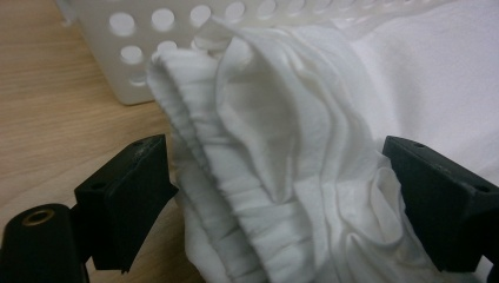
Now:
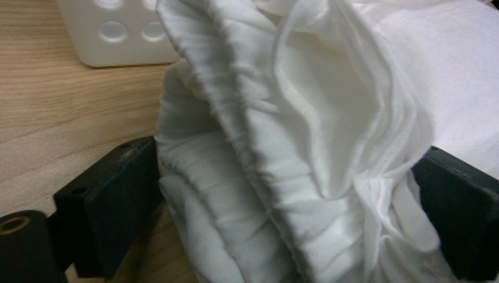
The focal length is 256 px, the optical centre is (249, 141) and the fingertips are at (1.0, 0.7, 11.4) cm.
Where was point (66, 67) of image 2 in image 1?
[110, 107]
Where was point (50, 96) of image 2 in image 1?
[99, 131]
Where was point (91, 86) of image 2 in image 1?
[128, 120]
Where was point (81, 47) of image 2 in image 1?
[118, 92]
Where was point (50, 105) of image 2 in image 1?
[99, 138]
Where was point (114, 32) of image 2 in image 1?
[140, 78]
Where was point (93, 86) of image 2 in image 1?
[129, 120]
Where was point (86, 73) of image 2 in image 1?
[124, 110]
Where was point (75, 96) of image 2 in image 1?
[117, 129]
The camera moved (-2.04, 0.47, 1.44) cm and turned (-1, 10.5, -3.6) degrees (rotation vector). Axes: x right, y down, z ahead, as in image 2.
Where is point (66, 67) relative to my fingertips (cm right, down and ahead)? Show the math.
Match in image 1: (110, 107)
Lens distortion: small
Without the rotation = (110, 107) rotated by (1, -10.5, 3.6) degrees = (44, 86)
Disparity in x = 44 - 66 = -22 px
Pixels from centre = 44 - 249 = -205 px
Depth = (focal length * move right - pixels from centre * move ahead) / disparity = (256 * (-2.04) - (-205) * 1.44) / (-22) = (-522.24 - (-295.2)) / (-22) = -227.04 / (-22) = 10.3 cm
Right of the camera = (x - centre x) * depth / focal length = (66 - 249) * 10.3 / 256 = -7.4 cm
Down from the camera = (y - centre y) * depth / focal length = (67 - 141) * 10.3 / 256 = -3.0 cm
Offset = (right, down, depth) - fingertips = (-7.4, -3.0, 10.3) - (1.0, 0.7, 11.4) = (-8.4, -3.7, -1.1) cm
Is that point where the fingertips would close? no
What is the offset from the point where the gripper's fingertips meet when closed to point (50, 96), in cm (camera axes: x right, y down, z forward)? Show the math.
Match in image 1: (99, 131)
Lens distortion: small
Without the rotation = (99, 131) rotated by (1, -10.5, 3.6) degrees = (29, 112)
Disparity in x = 29 - 50 = -21 px
Pixels from centre = 29 - 249 = -220 px
Depth = (focal length * move right - pixels from centre * move ahead) / disparity = (256 * (-2.04) - (-220) * 1.44) / (-21) = (-522.24 - (-316.8)) / (-21) = -205.44 / (-21) = 9.8 cm
Right of the camera = (x - centre x) * depth / focal length = (50 - 249) * 9.8 / 256 = -7.6 cm
Down from the camera = (y - centre y) * depth / focal length = (96 - 141) * 9.8 / 256 = -1.7 cm
Offset = (right, down, depth) - fingertips = (-7.6, -1.7, 9.8) - (1.0, 0.7, 11.4) = (-8.6, -2.4, -1.6) cm
Is that point where the fingertips would close? no
